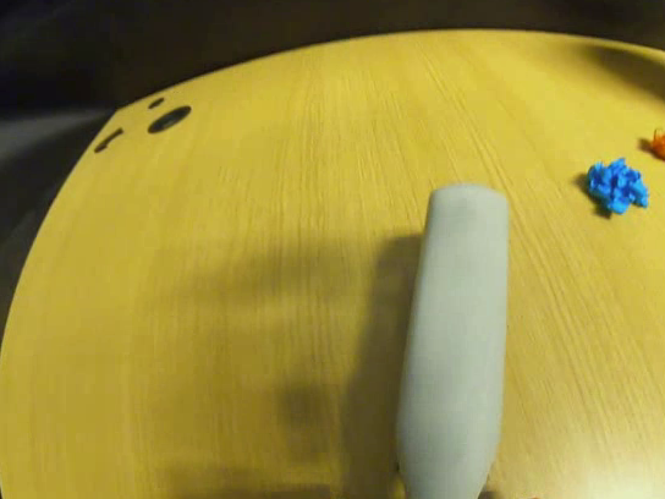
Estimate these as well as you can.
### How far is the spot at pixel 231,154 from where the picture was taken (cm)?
31.3 cm

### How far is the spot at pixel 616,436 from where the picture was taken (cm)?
12.4 cm

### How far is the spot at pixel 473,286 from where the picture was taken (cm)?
12.8 cm

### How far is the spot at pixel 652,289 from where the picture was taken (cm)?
16.7 cm

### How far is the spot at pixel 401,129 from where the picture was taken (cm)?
29.0 cm

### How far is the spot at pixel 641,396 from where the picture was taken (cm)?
13.2 cm

